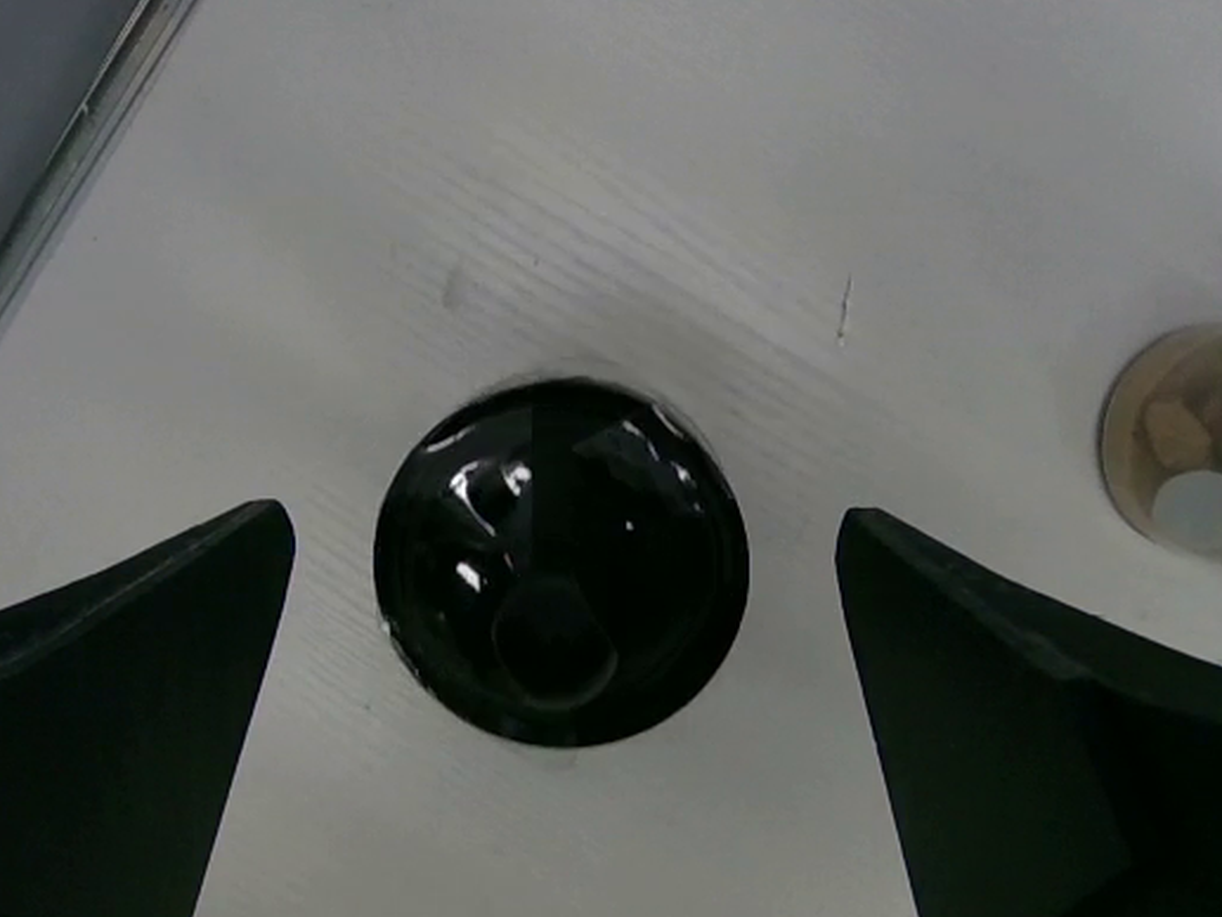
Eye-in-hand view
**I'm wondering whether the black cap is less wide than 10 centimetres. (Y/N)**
Y.

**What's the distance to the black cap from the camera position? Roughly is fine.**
Looks like 14 centimetres.

